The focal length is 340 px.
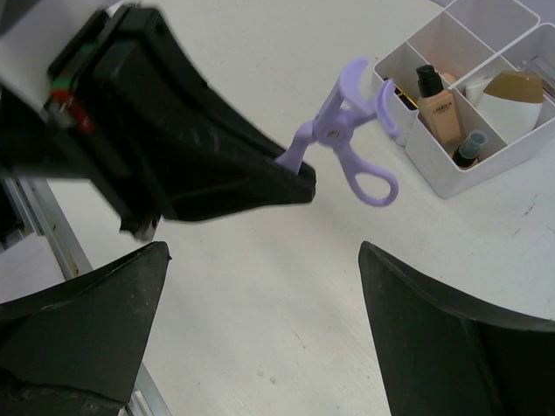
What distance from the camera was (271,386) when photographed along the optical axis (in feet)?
1.18

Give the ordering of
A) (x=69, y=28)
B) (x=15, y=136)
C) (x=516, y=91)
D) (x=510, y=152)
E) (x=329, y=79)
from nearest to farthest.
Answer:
(x=69, y=28) → (x=15, y=136) → (x=516, y=91) → (x=510, y=152) → (x=329, y=79)

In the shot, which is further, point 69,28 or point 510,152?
point 510,152

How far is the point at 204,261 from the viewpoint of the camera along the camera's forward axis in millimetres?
435

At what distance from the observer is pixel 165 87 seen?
5.78 inches

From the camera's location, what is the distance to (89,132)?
0.14 m

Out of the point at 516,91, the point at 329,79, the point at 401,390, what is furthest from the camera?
the point at 329,79

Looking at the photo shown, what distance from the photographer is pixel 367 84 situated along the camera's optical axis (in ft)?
1.75

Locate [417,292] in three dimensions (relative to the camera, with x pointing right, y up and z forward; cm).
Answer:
(3.7, -2.3, 9.1)

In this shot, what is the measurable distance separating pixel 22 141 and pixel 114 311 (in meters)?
0.11

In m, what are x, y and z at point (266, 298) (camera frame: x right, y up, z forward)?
(-0.013, -0.107, 0.404)

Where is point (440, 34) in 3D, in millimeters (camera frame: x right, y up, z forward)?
(212, 225, 441)

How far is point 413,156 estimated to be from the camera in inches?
17.74

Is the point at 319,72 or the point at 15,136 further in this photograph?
the point at 319,72

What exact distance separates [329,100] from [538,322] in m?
0.11

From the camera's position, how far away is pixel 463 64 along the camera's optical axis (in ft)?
1.40

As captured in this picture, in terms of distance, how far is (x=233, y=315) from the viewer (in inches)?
15.77

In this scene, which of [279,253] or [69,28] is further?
[279,253]

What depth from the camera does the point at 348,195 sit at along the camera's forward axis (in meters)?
0.45

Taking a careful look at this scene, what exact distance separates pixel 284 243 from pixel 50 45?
337 mm

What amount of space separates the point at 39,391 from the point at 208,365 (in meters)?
0.34

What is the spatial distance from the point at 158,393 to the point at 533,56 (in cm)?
55.5

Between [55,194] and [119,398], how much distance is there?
1.660 ft
